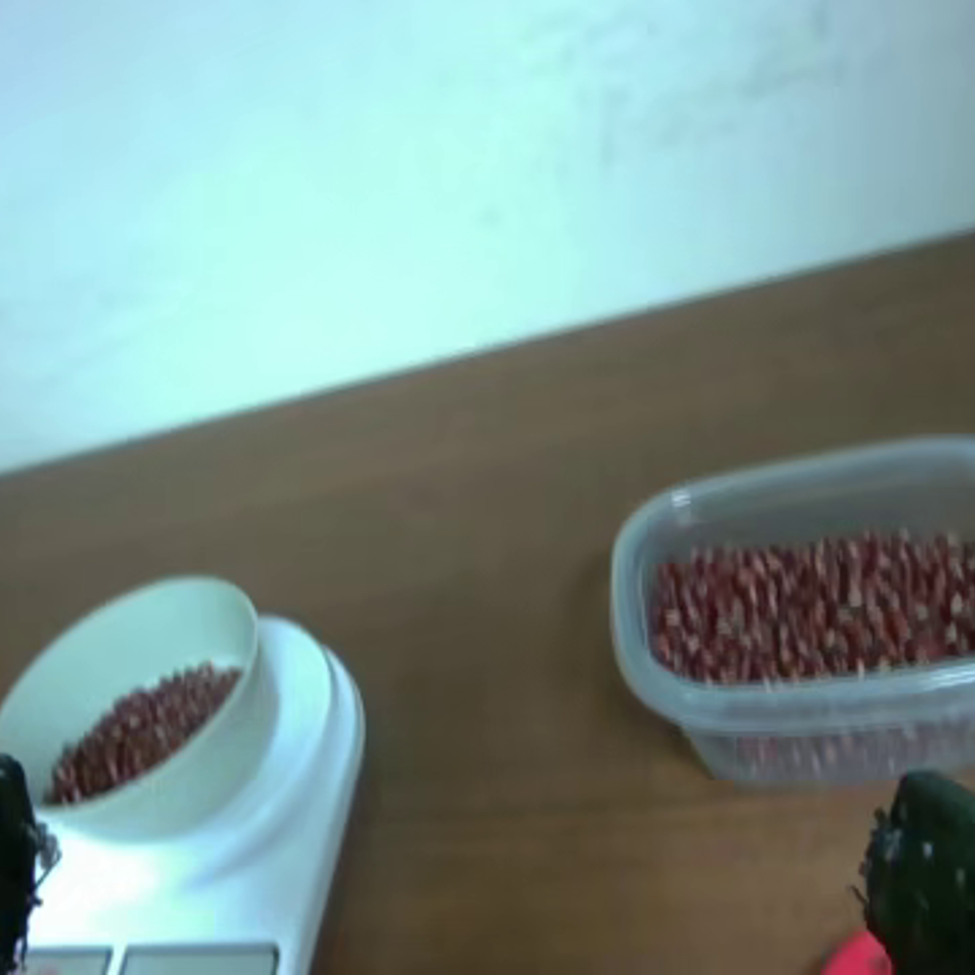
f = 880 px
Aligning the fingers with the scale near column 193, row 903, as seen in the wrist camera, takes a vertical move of 22cm down.
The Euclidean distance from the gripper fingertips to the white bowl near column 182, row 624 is 34cm.
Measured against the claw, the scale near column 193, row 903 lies left.
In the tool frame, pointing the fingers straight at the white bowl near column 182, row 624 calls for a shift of 13cm left and 16cm down.
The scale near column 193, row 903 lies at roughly 34cm from the camera.
